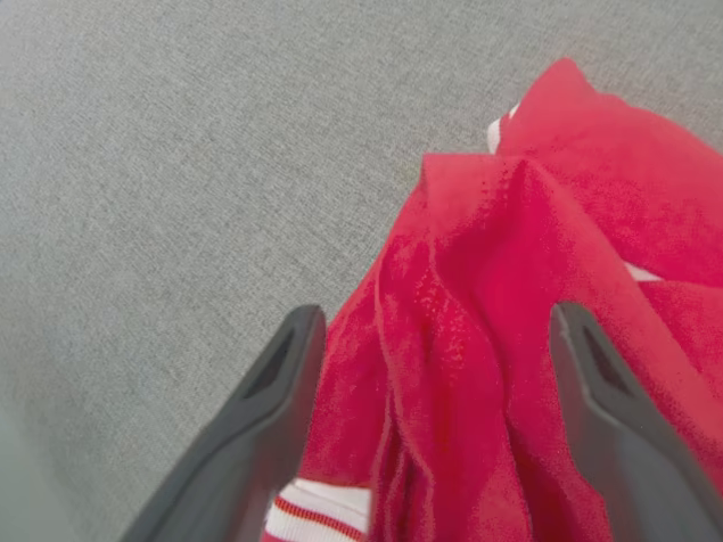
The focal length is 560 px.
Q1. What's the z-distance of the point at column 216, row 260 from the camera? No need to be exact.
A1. about 8 inches

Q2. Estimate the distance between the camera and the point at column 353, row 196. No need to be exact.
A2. about 8 inches

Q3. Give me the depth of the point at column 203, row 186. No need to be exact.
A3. about 9 inches

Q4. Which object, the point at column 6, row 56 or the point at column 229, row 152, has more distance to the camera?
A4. the point at column 6, row 56

